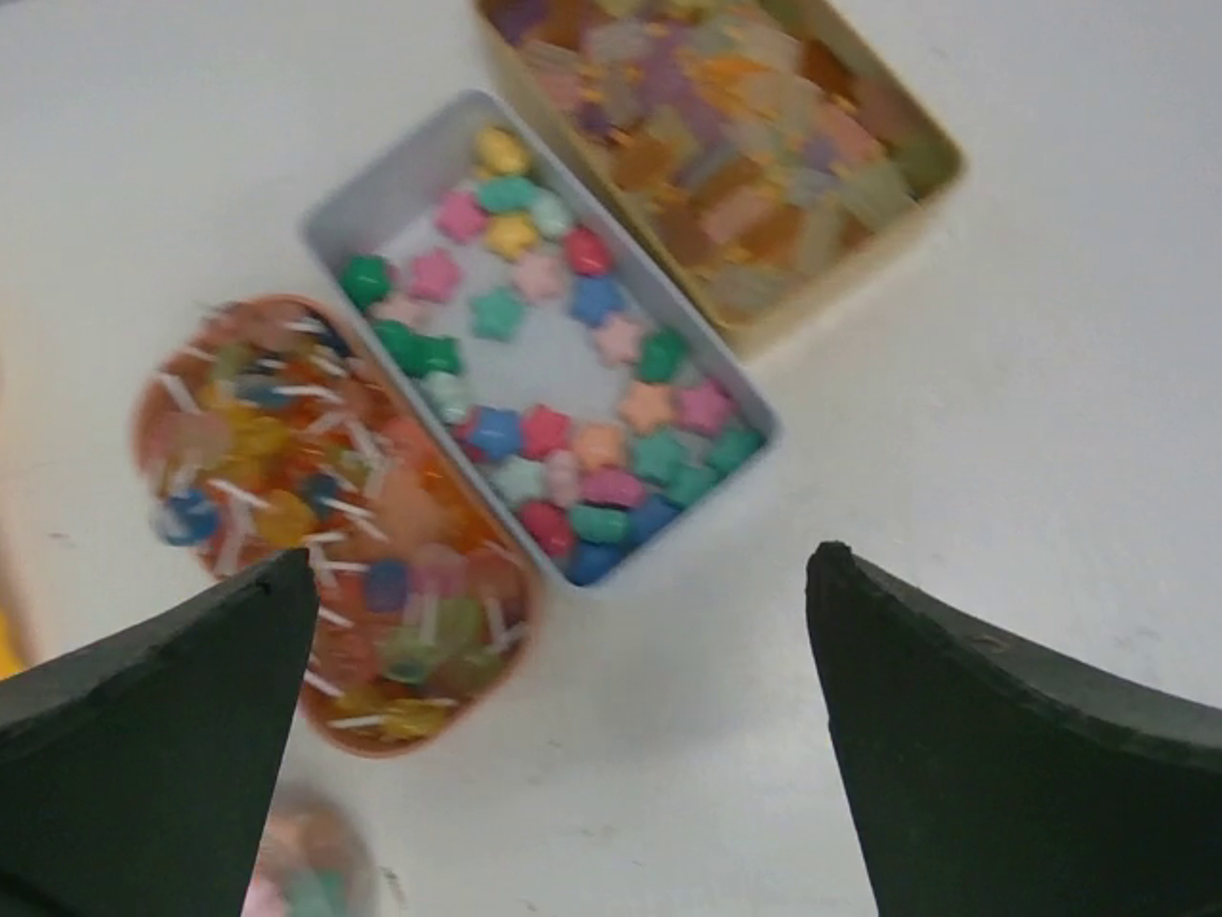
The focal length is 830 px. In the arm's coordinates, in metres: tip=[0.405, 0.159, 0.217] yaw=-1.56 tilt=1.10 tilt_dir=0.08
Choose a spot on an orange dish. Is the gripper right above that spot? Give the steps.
Orange dish: pixel (491, 677)
Spot straight below the gripper: (631, 611)
Gap right in the image ≈ -0.050 m
Gap up in the image ≈ -0.025 m
Image right, in the arm's axes = (cos(yaw), sin(yaw)) = (cos(-1.56), sin(-1.56)) = (0.011, -1.000)
Image up, in the arm's axes = (-sin(yaw), cos(yaw)) = (1.000, 0.011)
Move = gap right · image right + gap up · image up = -0.050 · (0.011, -1.000) + (-0.025) · (1.000, 0.011) = (-0.026, 0.050) m
New position = tip + move = (0.405, 0.159) + (-0.026, 0.050) = (0.379, 0.209) m
Distance to move = √((-0.026)² + 0.050²) = 0.056 m
Lined up (within 0.02 m)? 0.056 ≥ 0.02, so no
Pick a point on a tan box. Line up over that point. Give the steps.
Tan box: pixel (928, 161)
Spot straight below the gripper: (631, 611)
Gap right in the image ≈ 0.123 m
Gap up in the image ≈ 0.172 m
Image right, in the arm's axes = (cos(yaw), sin(yaw)) = (cos(-1.56), sin(-1.56)) = (0.011, -1.000)
Image up, in the arm's axes = (-sin(yaw), cos(yaw)) = (1.000, 0.011)
Move = gap right · image right + gap up · image up = 0.123 · (0.011, -1.000) + 0.172 · (1.000, 0.011) = (0.173, -0.121) m
New position = tip + move = (0.405, 0.159) + (0.173, -0.121) = (0.578, 0.038) m
Distance to move = √(0.173² + (-0.121)²) = 0.211 m
Lined up before the move (within 0.02 m)? 0.211 ≥ 0.02, so no
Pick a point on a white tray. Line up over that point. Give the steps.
White tray: pixel (350, 213)
Spot straight below the gripper: (631, 611)
Gap right in the image ≈ -0.107 m
Gap up in the image ≈ 0.158 m
Image right, in the arm's axes = (cos(yaw), sin(yaw)) = (cos(-1.56), sin(-1.56)) = (0.011, -1.000)
Image up, in the arm's axes = (-sin(yaw), cos(yaw)) = (1.000, 0.011)
Move = gap right · image right + gap up · image up = -0.107 · (0.011, -1.000) + 0.158 · (1.000, 0.011) = (0.157, 0.109) m
New position = tip + move = (0.405, 0.159) + (0.157, 0.109) = (0.562, 0.268) m
Distance to move = √(0.157² + 0.109²) = 0.191 m
Lined up before the move (within 0.02 m)? 0.191 ≥ 0.02, so no
